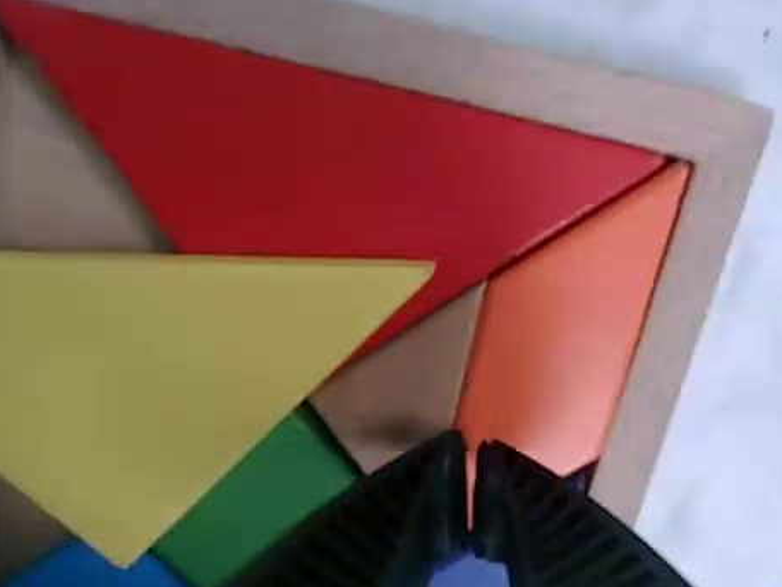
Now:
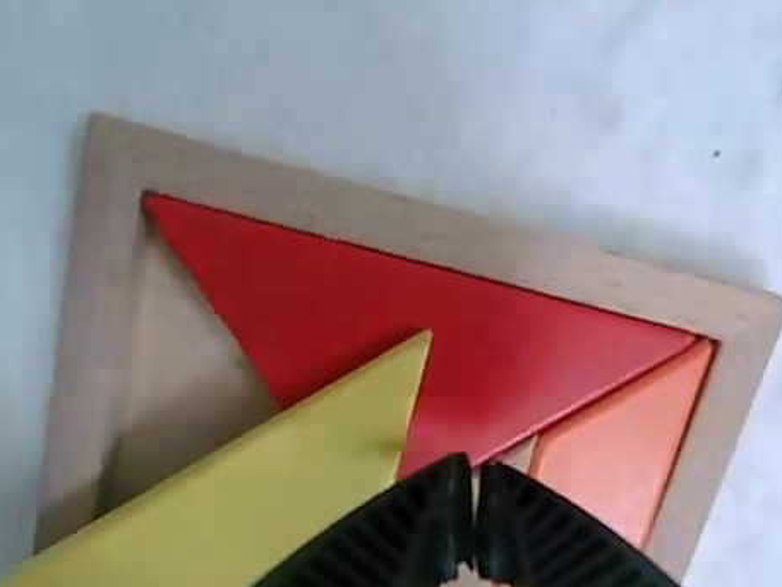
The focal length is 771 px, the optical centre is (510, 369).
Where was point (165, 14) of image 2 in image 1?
out of view
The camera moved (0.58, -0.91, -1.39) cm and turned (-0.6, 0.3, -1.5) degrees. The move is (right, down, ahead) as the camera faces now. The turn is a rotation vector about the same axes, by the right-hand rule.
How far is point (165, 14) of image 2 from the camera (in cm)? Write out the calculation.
Match in image 1: out of view, so can't triangulate
Depth: about 12.0 cm
